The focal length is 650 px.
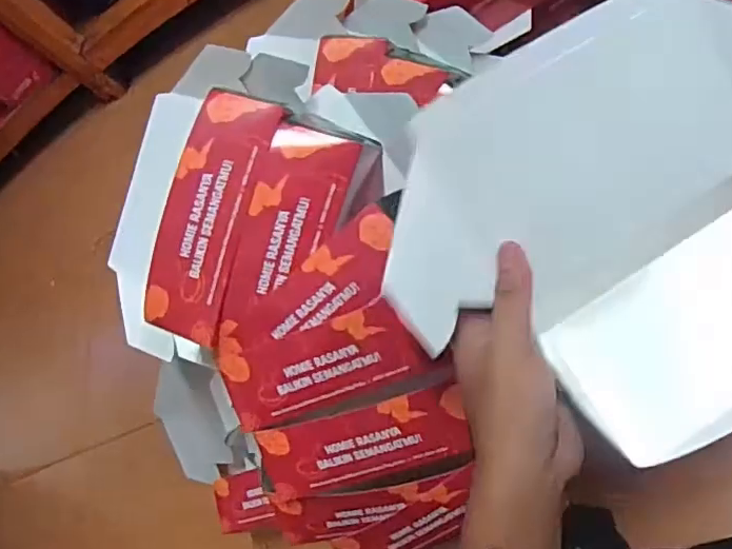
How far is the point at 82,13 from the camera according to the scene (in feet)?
4.269

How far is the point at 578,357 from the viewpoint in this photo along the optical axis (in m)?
0.389

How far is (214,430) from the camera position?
738 mm

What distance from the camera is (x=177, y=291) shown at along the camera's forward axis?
1.475ft

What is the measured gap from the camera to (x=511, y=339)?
325mm

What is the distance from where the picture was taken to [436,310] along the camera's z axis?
0.345 m

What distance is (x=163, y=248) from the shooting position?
444mm

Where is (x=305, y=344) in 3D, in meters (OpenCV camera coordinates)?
(-0.042, 0.046, 0.443)

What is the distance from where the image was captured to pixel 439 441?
444mm

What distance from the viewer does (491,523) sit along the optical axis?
317 mm
